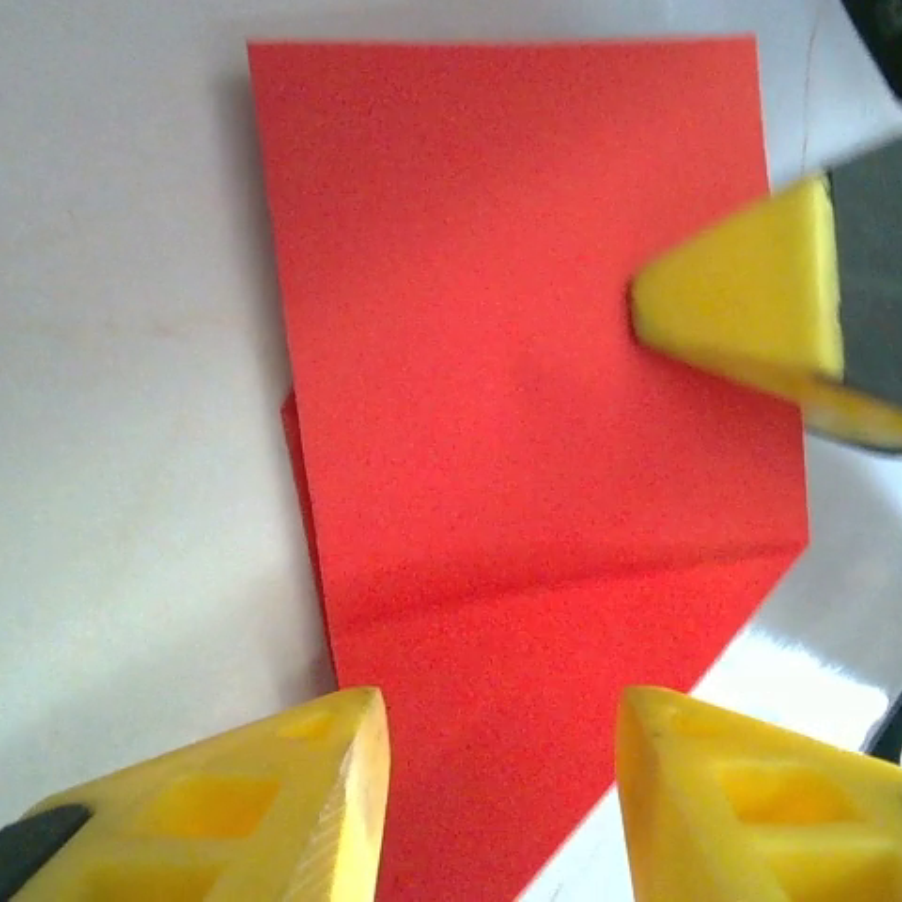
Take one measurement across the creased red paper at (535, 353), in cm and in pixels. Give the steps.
Real size ≈ 15.3 cm
Edges: (504, 45), (584, 817)
Size in pixels = √((584 - 504)² + (817 - 45)²) = 776 px
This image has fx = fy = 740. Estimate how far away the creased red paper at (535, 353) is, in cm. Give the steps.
Distance = focal length × real size / size in pixels = 740 × 15.3 / 776 = 14.6 cm
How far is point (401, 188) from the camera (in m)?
0.134
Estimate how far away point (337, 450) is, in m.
0.135
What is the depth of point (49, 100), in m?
0.112
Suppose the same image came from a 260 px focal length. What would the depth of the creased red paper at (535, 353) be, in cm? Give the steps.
Distance = focal length × real size / size in pixels = 260 × 15.3 / 776 = 5.1 cm
